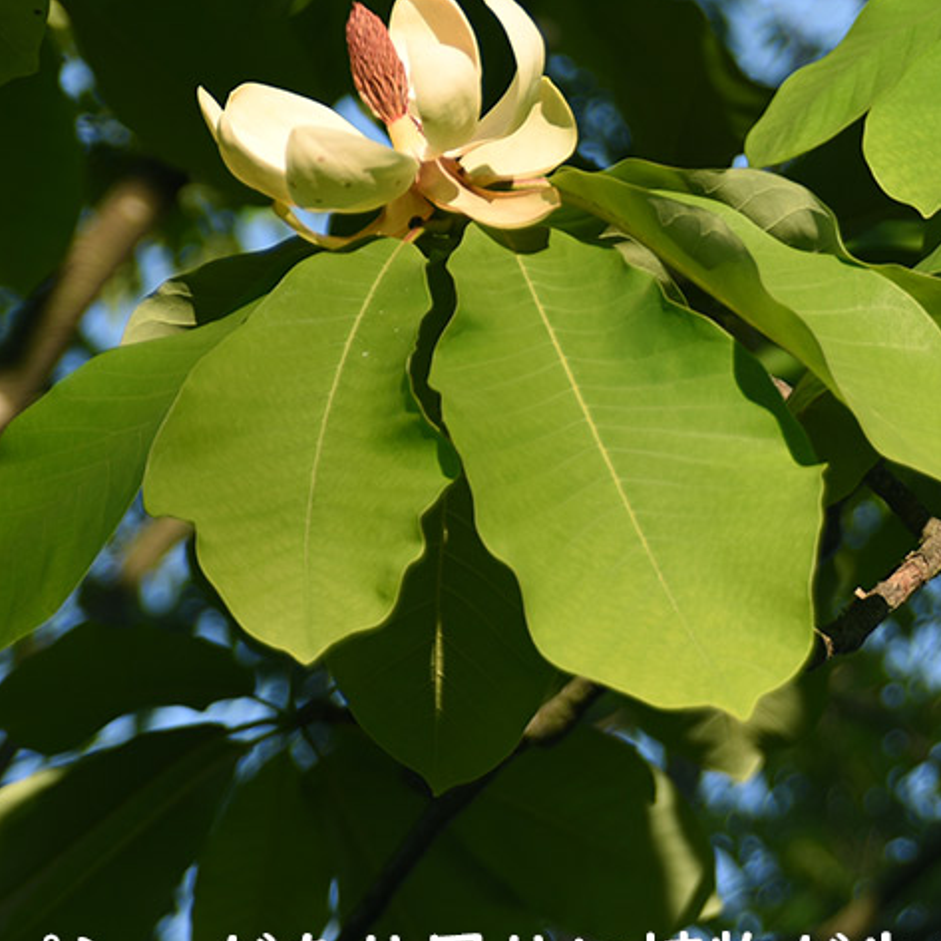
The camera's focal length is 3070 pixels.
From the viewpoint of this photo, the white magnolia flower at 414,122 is 46 inches away.
